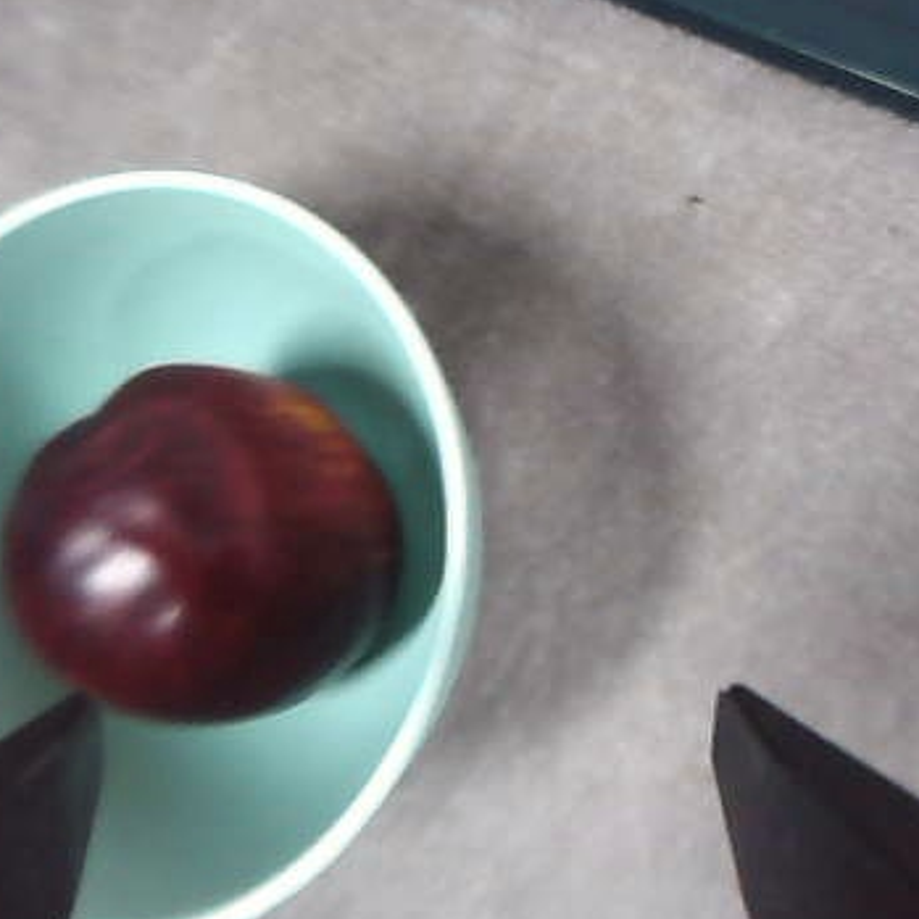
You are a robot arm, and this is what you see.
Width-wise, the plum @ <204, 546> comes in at 6.0 cm.
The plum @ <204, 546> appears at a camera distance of 17.1 cm.
